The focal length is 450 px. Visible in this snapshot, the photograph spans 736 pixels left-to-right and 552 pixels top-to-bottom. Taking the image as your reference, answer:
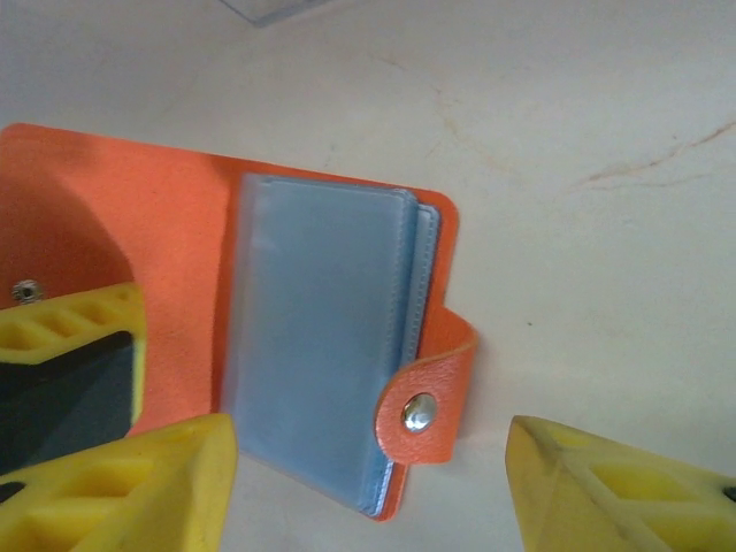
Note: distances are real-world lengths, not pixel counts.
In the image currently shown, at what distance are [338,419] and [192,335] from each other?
58 mm

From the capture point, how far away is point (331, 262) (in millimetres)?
135

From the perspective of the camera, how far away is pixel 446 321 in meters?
0.123

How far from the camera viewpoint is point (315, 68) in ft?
0.457

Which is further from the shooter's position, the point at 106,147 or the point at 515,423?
the point at 106,147

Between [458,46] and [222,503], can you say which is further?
[458,46]

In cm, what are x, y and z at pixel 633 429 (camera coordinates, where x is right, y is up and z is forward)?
(6.1, -3.5, 10.3)

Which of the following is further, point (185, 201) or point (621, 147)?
point (185, 201)

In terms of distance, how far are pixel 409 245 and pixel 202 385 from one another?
9.0 cm

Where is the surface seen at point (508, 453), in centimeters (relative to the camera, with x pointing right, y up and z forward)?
(3.0, -3.7, 9.4)

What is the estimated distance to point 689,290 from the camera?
9.5cm

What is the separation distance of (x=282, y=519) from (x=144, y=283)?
0.100 meters

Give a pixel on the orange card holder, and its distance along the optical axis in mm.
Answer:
(125, 230), 142 mm

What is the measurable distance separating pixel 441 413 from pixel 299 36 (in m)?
0.121

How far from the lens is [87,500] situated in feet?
0.199

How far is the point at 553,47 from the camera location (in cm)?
10.4

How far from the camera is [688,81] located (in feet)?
0.299

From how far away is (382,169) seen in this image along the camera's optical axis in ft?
0.428
